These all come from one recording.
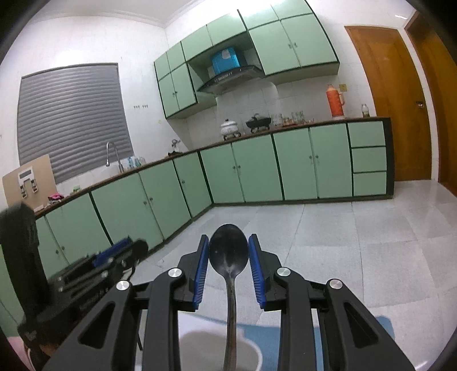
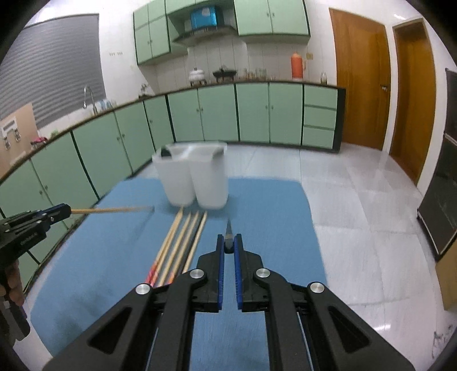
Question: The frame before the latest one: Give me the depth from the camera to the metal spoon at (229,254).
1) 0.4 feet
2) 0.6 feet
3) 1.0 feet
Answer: 1) 0.4 feet

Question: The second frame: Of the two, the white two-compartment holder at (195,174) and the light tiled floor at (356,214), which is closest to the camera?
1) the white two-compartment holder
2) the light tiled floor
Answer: 1) the white two-compartment holder

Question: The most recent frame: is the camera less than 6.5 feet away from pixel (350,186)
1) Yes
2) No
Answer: 1) Yes

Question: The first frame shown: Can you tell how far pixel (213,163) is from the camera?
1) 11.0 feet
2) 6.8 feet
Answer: 2) 6.8 feet

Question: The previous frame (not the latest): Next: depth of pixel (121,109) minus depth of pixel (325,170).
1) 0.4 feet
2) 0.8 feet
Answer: 2) 0.8 feet

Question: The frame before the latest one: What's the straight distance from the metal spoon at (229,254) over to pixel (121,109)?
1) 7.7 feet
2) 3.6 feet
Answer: 1) 7.7 feet

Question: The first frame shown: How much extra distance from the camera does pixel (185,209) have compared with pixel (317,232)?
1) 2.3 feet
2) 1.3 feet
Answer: 1) 2.3 feet

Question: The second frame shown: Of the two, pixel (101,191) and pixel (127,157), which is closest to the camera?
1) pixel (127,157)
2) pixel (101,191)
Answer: 2) pixel (101,191)

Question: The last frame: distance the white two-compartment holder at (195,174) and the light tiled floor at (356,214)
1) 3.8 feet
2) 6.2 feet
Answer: 1) 3.8 feet

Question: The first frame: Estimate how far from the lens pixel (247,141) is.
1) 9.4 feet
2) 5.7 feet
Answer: 2) 5.7 feet

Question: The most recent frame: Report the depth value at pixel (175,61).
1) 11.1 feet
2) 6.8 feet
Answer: 2) 6.8 feet

